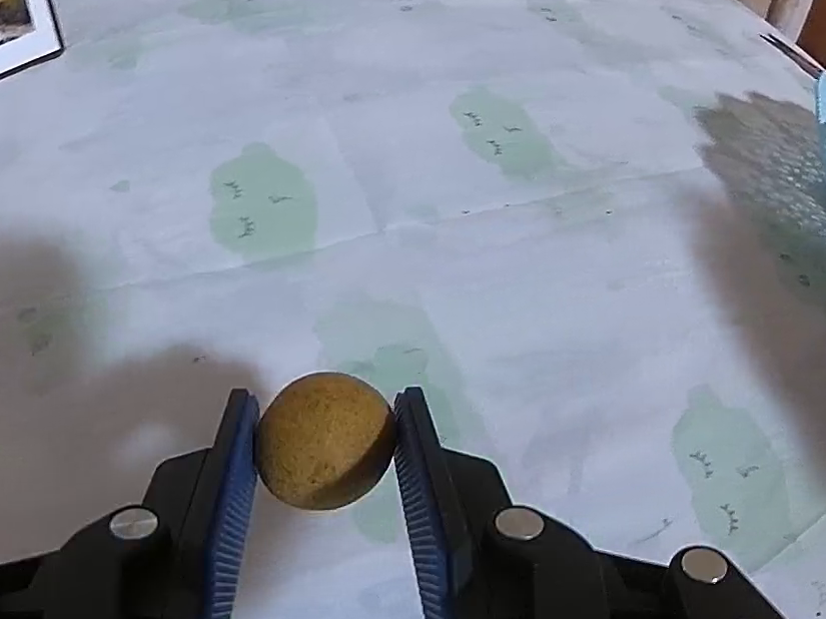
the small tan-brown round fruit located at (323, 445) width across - 2.5 cm
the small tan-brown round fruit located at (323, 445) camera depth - 10.8 cm
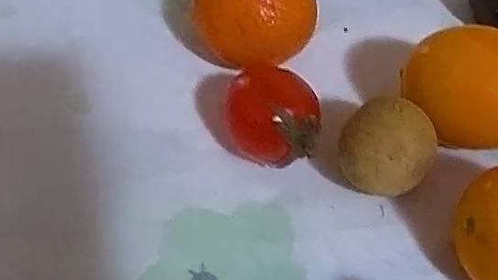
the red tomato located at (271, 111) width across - 2.5 cm
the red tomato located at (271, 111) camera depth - 14.3 cm
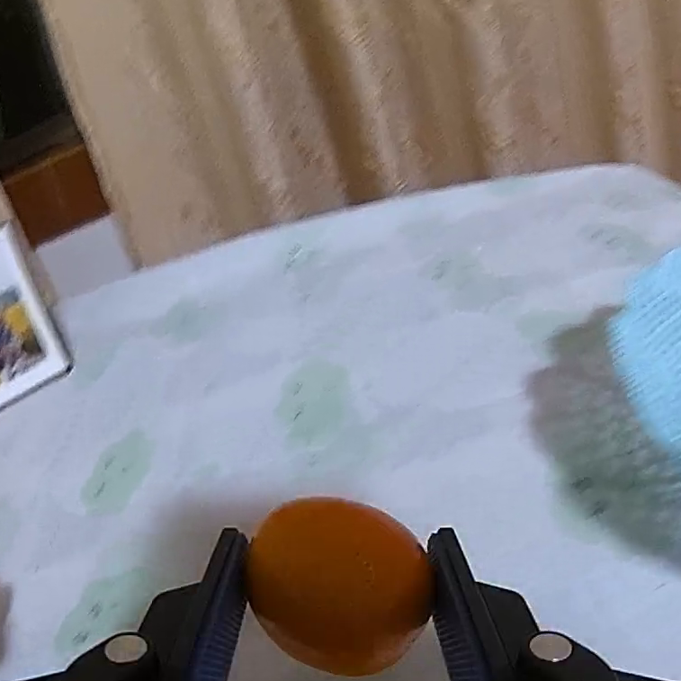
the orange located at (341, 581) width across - 3.9 cm
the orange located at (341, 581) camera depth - 10.3 cm
